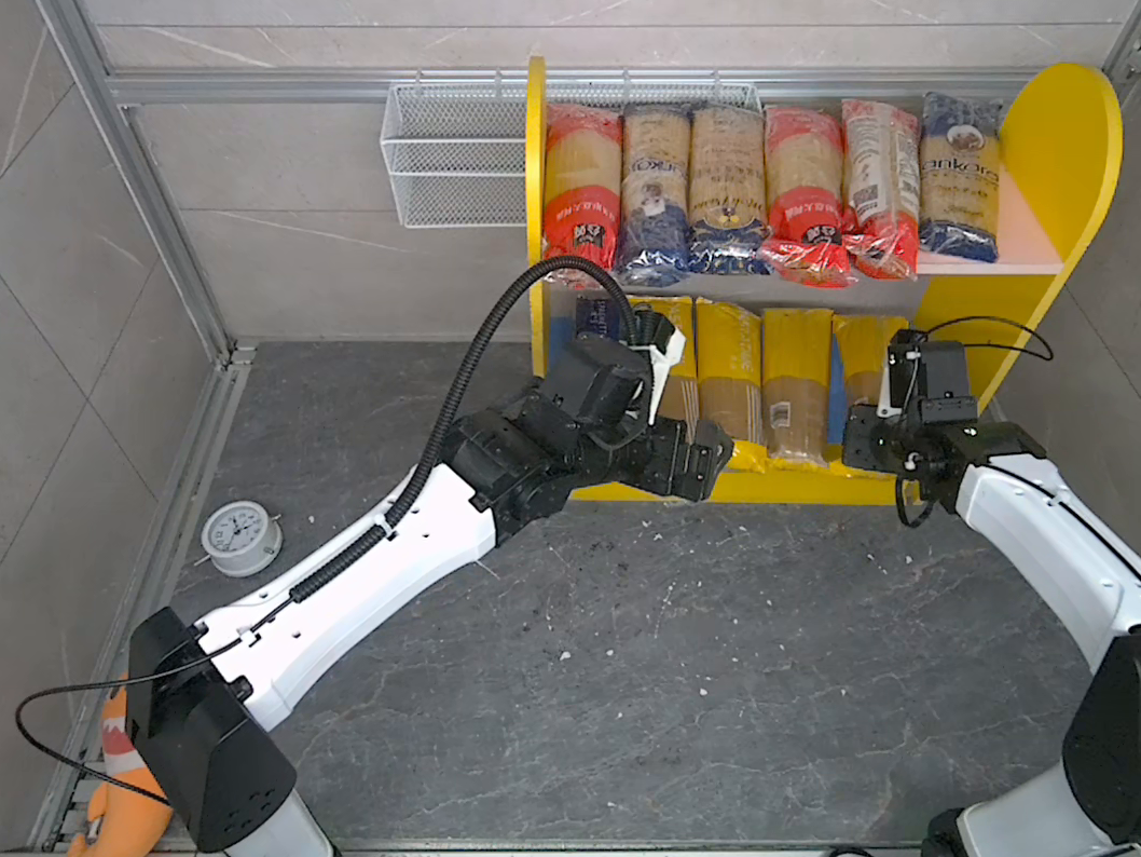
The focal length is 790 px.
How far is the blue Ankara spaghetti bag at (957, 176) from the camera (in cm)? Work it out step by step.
Real size ≈ 8.1 cm
Edges: (914, 174), (1000, 177)
Apparent size = √((1000 − 914)² + (177 − 174)²) = 86 px
Depth = focal length × real size / apparent size = 790 × 8.1 / 86 = 74.4 cm
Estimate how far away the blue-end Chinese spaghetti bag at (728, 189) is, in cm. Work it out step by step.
Real size ≈ 7.6 cm
Edges: (688, 189), (768, 189)
Apparent size = 768 − 688 = 80 px
Depth = focal length × real size / apparent size = 790 × 7.6 / 80 = 75.0 cm
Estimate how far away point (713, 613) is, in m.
0.949
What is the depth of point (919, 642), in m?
0.922
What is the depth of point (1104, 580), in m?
0.496
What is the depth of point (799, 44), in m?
0.917
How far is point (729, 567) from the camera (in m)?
0.989
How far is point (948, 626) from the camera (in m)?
0.938
